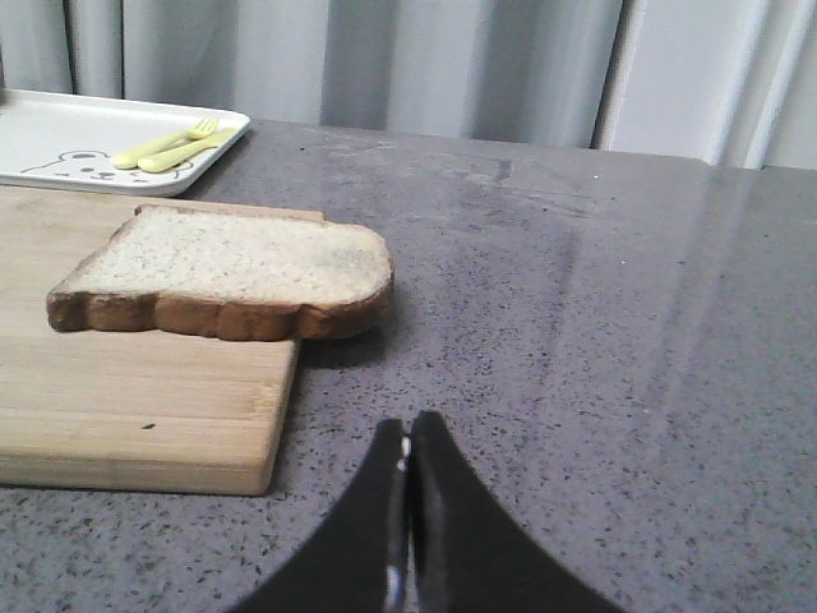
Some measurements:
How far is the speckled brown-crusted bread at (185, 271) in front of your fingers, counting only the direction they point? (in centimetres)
Something like 17.2 centimetres.
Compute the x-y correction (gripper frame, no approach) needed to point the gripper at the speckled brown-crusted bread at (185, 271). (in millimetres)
Go 103 millimetres left and 21 millimetres down.
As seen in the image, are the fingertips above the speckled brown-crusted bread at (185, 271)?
No.
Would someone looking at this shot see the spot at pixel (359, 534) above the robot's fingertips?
No.
